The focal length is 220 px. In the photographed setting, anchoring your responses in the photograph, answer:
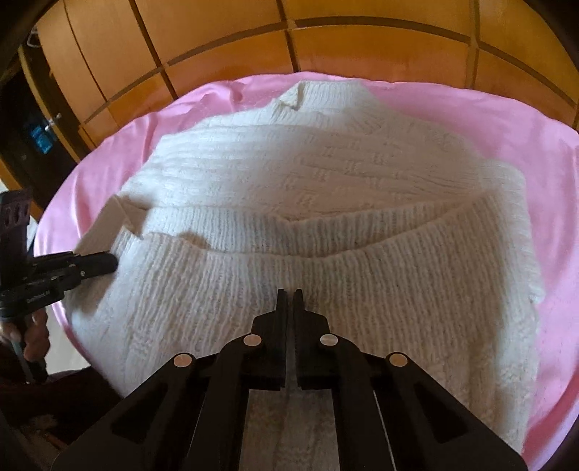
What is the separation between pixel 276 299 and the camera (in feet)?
0.386

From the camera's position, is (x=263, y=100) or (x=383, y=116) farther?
(x=263, y=100)

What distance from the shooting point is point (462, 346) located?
82 mm

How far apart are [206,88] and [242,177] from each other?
15.94 inches

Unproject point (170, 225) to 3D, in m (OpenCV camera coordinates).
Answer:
(-0.096, -0.013, 0.161)

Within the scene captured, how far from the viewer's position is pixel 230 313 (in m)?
0.117

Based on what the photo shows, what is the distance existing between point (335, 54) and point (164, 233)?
447 mm

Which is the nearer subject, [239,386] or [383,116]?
[239,386]

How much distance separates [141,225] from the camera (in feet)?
0.577

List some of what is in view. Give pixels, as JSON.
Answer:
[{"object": "pink sheet", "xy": [507, 152]}]

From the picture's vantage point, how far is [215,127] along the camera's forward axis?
0.228 meters

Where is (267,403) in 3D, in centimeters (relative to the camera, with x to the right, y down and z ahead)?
(-1.1, 8.0, 8.9)

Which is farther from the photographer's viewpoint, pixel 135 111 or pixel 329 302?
pixel 135 111

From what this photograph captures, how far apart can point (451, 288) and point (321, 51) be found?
468mm

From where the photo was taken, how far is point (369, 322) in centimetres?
10.4

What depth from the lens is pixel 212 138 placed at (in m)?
0.216

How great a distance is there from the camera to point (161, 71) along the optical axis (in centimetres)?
40.0

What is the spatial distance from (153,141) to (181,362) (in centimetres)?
42.3
